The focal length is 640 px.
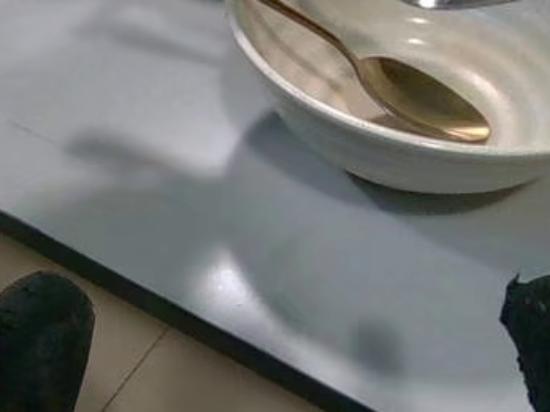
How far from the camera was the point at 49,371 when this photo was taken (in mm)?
80

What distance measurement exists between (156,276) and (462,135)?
131 mm

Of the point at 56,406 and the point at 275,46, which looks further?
the point at 275,46

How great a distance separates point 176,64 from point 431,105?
0.368ft

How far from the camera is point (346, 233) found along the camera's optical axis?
0.234 meters

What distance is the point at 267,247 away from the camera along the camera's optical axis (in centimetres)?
23.0

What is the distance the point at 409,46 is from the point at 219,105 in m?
0.087

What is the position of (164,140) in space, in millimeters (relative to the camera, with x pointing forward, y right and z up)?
(263, -45, 26)

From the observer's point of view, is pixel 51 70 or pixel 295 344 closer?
pixel 295 344

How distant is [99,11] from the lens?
0.311 meters

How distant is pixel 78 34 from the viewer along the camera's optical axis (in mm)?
301

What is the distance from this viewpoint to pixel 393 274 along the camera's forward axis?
222 mm

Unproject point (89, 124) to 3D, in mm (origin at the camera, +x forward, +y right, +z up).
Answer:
(266, -76, 33)

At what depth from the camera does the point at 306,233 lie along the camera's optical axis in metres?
0.234

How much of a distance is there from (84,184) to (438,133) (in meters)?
0.139

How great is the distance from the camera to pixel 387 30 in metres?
0.287
